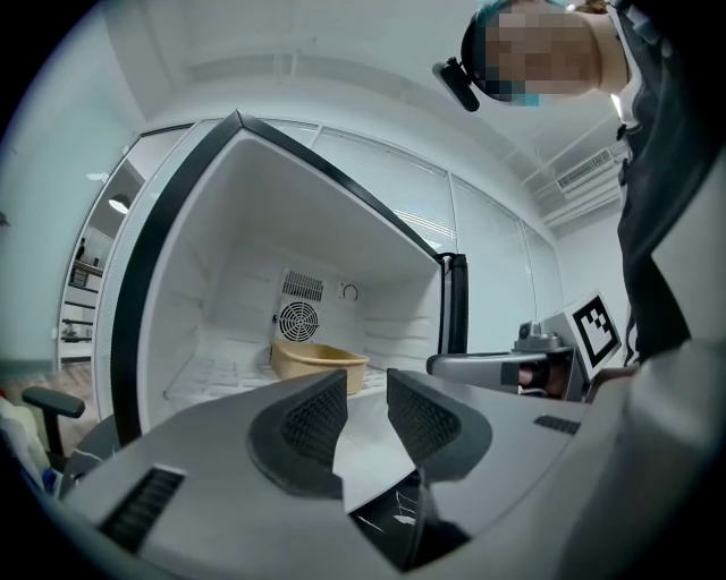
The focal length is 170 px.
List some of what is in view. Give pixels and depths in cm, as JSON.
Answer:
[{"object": "tan container", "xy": [320, 365], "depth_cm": 17.9}]

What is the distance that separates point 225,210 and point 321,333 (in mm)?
295

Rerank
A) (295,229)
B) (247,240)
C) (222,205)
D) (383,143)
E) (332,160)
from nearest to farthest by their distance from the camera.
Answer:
(222,205), (295,229), (247,240), (332,160), (383,143)

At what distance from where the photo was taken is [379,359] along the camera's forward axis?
1.249ft

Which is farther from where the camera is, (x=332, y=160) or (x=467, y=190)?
(x=467, y=190)

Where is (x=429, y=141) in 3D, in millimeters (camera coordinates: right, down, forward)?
(576, -1370, 1228)

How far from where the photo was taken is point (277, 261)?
0.316m

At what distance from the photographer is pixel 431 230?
1.026m

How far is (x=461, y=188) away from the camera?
1.231 metres

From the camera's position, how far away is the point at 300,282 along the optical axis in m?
0.348

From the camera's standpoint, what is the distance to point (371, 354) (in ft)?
1.322

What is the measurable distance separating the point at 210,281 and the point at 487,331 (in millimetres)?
1365

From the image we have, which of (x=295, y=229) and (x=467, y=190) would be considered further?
(x=467, y=190)

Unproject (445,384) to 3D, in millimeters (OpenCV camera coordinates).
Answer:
(40, 49, 76)

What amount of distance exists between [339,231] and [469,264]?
3.627 ft

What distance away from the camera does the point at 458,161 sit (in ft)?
4.223

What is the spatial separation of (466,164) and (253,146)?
1.957 metres

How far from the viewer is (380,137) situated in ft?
3.485
